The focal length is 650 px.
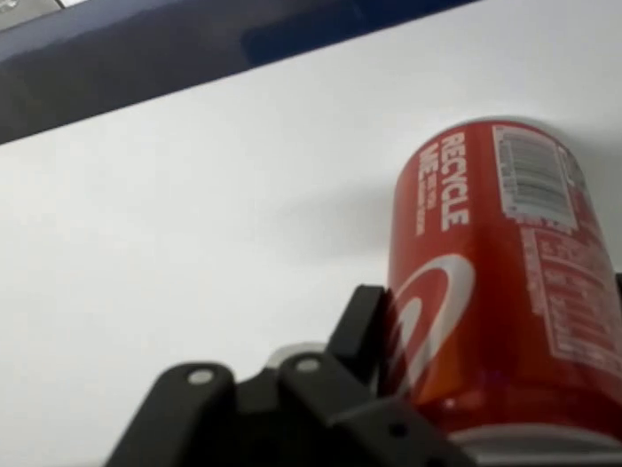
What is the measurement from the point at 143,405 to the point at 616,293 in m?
0.103

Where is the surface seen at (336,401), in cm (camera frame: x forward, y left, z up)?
(10.6, -0.4, -2.8)

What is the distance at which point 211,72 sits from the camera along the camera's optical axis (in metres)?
0.174

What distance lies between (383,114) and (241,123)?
1.55 inches

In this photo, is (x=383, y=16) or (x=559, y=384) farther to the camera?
(x=383, y=16)

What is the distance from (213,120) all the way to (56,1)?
836 mm

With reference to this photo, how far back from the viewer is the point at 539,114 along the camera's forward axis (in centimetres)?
17.1

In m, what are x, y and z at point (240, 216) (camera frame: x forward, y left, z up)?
(0.212, 0.022, 0.006)

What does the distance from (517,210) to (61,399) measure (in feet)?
0.870

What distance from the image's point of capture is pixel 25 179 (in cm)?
20.6

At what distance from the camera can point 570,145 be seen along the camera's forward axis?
0.585 ft

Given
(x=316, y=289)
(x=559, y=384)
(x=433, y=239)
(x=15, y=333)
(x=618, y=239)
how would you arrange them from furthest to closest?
(x=15, y=333) > (x=316, y=289) > (x=618, y=239) > (x=433, y=239) > (x=559, y=384)

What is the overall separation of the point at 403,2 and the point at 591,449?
10.9 cm

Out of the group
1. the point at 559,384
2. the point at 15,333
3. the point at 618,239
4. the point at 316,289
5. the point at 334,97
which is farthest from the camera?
the point at 15,333

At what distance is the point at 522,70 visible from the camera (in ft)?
0.529

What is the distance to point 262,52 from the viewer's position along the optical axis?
0.169 metres

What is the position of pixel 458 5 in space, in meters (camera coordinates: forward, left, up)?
(0.150, -0.035, 0.053)

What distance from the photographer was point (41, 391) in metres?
0.324

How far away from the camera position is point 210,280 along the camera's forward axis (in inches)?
9.50

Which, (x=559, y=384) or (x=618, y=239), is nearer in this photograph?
(x=559, y=384)

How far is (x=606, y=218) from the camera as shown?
0.200 meters

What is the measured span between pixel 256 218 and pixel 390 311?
7.7cm

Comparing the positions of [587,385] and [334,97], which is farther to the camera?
[334,97]
